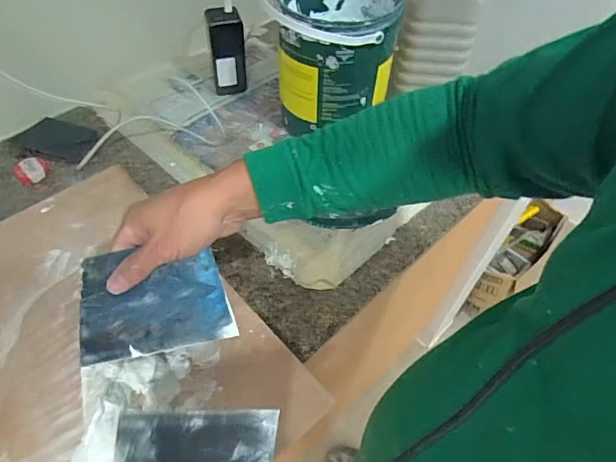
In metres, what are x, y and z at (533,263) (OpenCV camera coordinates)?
(0.696, 0.100, 1.434)

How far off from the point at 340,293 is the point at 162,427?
275 mm

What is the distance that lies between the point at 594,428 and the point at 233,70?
681mm

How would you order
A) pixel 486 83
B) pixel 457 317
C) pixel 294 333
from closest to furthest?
pixel 486 83 < pixel 294 333 < pixel 457 317

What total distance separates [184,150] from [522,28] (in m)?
0.646

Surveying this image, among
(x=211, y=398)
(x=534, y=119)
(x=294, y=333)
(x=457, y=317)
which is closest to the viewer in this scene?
(x=534, y=119)

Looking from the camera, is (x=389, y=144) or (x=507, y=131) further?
(x=389, y=144)

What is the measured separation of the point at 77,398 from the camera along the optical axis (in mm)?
460

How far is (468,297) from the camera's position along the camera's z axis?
1.460 metres

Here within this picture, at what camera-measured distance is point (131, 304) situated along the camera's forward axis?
0.413 metres

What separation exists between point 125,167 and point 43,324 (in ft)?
0.894

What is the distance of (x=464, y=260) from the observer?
1367 millimetres

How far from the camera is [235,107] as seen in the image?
74.7 cm

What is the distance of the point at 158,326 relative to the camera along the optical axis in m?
0.411

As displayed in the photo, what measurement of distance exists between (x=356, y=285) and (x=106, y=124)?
1.618 ft

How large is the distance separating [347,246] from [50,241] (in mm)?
385

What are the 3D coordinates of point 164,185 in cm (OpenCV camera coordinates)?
(-21.4, -6.7, 66.5)

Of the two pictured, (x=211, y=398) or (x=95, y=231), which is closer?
(x=211, y=398)

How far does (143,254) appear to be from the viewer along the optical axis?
390 millimetres

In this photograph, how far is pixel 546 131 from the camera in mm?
311

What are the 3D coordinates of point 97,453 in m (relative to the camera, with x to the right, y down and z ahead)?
(-0.201, 0.212, 0.424)

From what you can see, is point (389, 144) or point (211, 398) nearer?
point (389, 144)

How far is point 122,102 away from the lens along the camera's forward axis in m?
0.781
